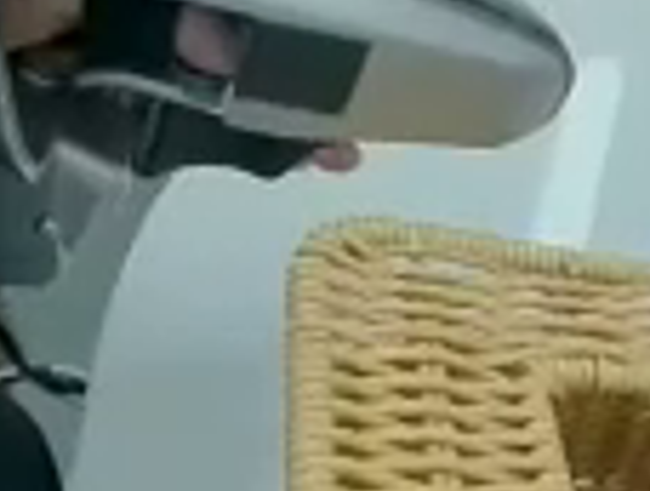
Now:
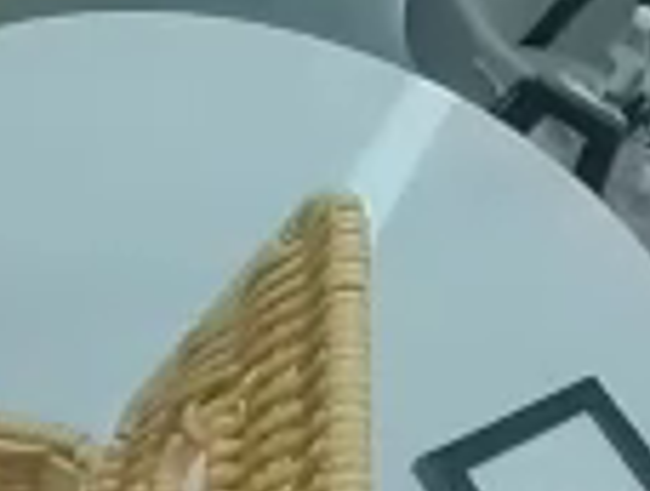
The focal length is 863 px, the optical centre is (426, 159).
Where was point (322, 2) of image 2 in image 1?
hidden
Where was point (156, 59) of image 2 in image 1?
hidden
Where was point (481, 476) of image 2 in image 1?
out of view
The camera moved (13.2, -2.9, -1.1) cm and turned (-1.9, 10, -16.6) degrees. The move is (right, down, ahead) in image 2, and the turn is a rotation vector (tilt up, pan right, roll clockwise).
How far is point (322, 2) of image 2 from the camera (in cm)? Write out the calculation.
In image 1: hidden, so can't triangulate
Estimated depth ≈ 210.3 cm
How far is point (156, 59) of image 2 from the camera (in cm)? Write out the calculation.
In image 1: hidden, so can't triangulate
Estimated depth ≈ 51.1 cm
